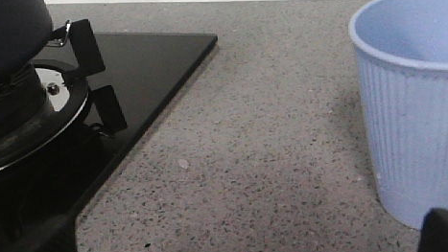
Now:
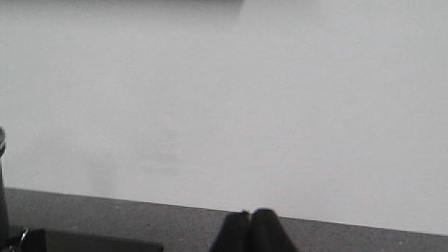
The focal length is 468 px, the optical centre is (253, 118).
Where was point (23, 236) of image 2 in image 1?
[68, 26]
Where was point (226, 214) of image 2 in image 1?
[280, 3]
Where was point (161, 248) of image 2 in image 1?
[215, 38]
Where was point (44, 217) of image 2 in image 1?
[94, 24]
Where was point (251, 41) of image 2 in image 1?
out of view
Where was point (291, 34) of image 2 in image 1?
out of view
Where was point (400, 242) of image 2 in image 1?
out of view
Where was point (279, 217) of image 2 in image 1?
out of view
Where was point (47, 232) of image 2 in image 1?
[99, 35]
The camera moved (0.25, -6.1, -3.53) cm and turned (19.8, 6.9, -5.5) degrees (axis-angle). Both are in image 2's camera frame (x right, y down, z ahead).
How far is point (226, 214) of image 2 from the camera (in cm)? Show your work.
In image 1: (280, 3)
Lens distortion: small
With the camera's turn undone = (280, 3) rotated by (-19.8, -6.9, 5.5) degrees = (226, 167)
Parallax in y = 167 − 214 = -47 px
Pixels from centre = 167 − 118 = 49 px
Depth = (focal length × move down − pixels from centre × move ahead) ÷ parallax = (468 × (-6.1) − 49 × (-3.53)) ÷ (-47) = (-2854.8 − (-172.97)) ÷ (-47) = -2681.83 ÷ (-47) = 57.1 cm
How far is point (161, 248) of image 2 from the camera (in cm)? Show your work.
In image 1: (215, 38)
Lens distortion: small
With the camera's turn undone = (215, 38) rotated by (-19.8, -6.9, 5.5) degrees = (157, 195)
Parallax in y = 195 − 248 = -53 px
Pixels from centre = 195 − 118 = 77 px
Depth = (focal length × move down − pixels from centre × move ahead) ÷ parallax = (468 × (-6.1) − 77 × (-3.53)) ÷ (-53) = (-2854.8 − (-271.81)) ÷ (-53) = -2582.99 ÷ (-53) = 48.7 cm
